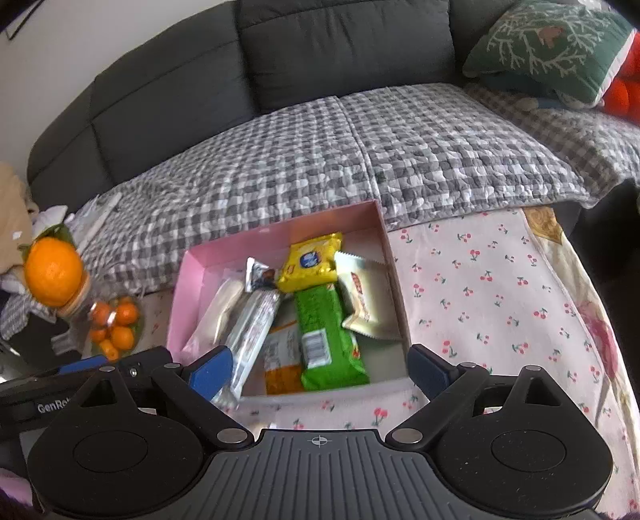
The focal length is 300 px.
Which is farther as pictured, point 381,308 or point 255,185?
point 255,185

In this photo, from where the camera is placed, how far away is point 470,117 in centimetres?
43.2

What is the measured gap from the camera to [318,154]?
0.431 metres

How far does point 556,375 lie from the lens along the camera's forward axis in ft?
0.663

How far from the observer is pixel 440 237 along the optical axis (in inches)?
13.55

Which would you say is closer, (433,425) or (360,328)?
(433,425)

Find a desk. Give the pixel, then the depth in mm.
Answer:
(480,288), 290 mm

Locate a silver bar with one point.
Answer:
(255,319)

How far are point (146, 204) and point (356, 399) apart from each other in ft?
2.024

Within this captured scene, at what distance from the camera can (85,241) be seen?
0.554 m

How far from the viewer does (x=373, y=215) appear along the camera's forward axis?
1.082 ft

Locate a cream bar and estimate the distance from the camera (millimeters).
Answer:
(361,295), 270 millimeters

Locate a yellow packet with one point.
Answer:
(312, 261)

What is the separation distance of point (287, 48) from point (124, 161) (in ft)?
2.007

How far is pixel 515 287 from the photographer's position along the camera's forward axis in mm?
275

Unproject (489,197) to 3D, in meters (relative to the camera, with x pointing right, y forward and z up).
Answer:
(0.214, 0.327, 0.100)

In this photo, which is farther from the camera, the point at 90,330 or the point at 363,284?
the point at 90,330

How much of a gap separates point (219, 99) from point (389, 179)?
24.05 inches

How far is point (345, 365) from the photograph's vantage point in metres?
0.235

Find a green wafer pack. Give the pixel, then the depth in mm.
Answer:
(326, 336), 249 mm

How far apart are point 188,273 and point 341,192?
0.222 meters

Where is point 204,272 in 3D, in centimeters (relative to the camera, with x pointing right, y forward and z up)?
(-16.0, 39.0, 0.5)
